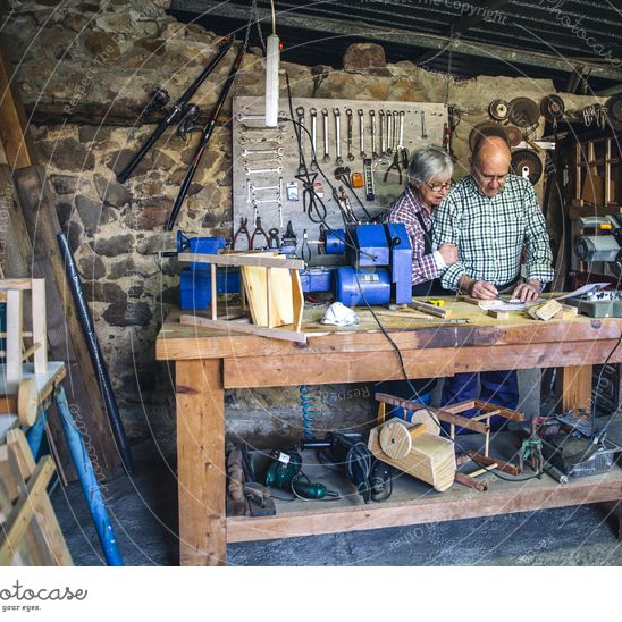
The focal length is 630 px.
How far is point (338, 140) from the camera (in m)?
4.176
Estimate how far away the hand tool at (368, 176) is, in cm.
426.2
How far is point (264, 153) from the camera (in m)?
4.059
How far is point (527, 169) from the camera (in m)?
4.641
